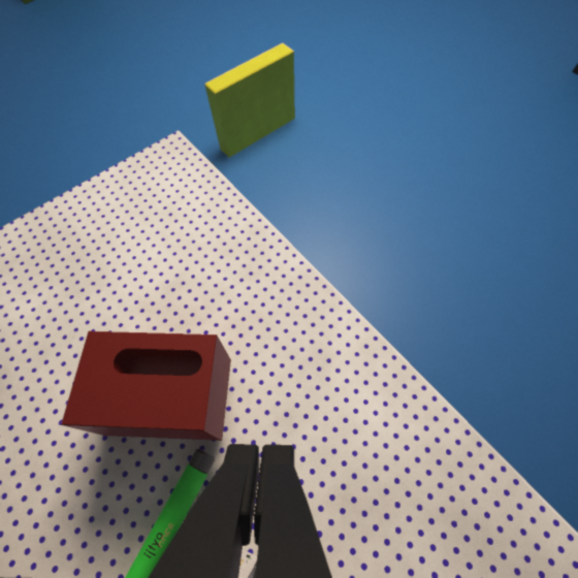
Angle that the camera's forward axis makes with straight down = 27 degrees
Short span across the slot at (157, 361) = 0.015 m
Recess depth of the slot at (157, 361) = 0.015 m
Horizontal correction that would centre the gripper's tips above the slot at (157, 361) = 0.086 m
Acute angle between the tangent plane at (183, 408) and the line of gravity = 90 degrees
